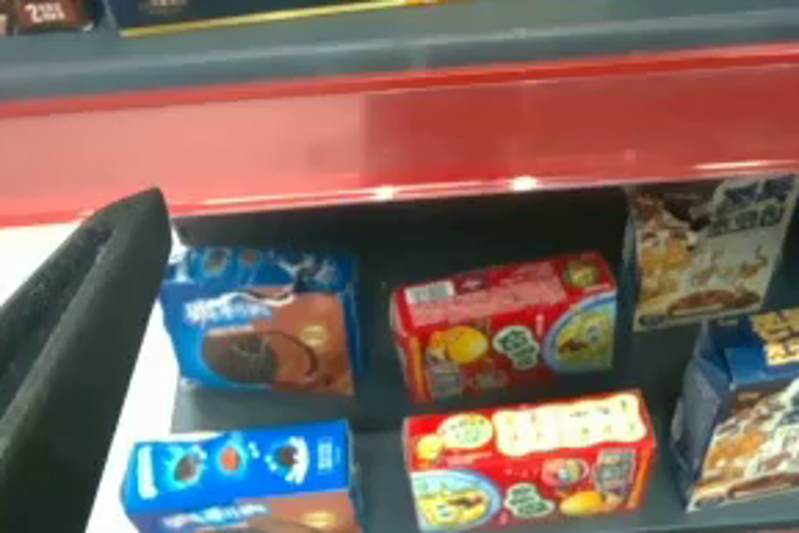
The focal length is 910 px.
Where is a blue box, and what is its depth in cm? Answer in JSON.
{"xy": [236, 492], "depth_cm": 48.0}
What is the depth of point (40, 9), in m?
0.25
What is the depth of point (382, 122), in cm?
25.0
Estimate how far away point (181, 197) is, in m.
0.26
